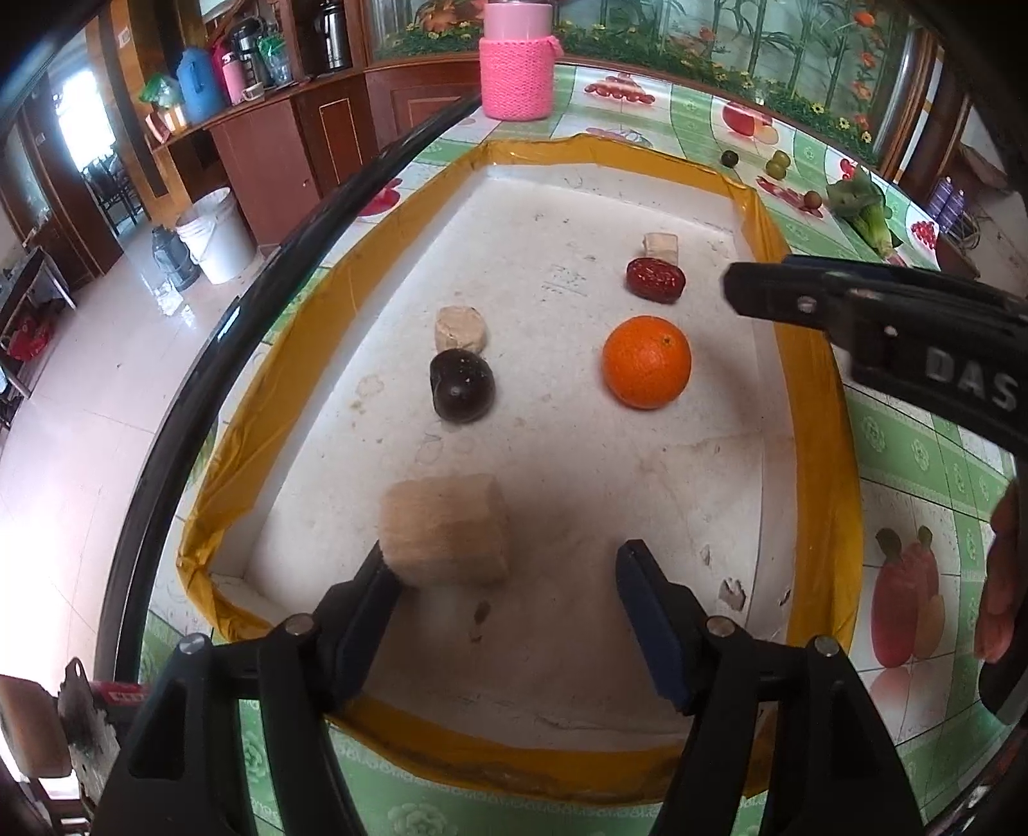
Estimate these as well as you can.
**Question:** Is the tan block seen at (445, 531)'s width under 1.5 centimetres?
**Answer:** no

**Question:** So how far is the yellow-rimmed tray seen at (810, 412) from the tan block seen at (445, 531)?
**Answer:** 13.2 centimetres

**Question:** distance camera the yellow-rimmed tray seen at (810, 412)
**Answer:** 11.3 centimetres

